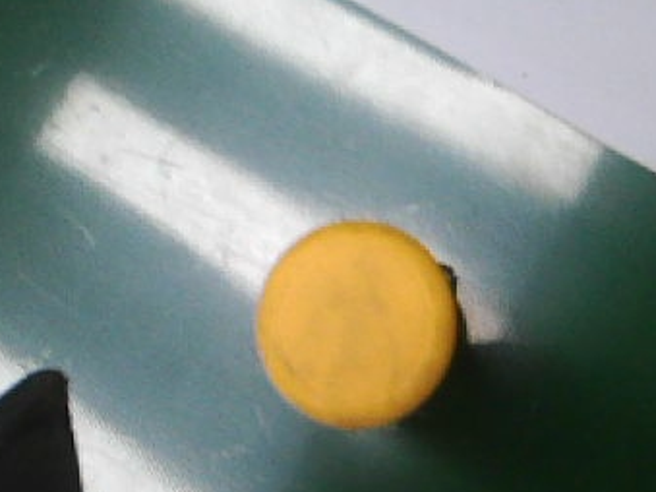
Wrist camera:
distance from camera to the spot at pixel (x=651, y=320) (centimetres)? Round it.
I'd estimate 24 centimetres.
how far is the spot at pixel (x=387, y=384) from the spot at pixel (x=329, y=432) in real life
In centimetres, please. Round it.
Straight line: 9 centimetres.
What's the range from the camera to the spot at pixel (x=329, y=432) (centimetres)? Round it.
25 centimetres, roughly.
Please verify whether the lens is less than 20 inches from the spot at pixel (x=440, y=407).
Yep
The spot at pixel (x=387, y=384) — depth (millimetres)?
It's 158 millimetres away.
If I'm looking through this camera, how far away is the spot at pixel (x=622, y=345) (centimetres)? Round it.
About 24 centimetres from the camera.
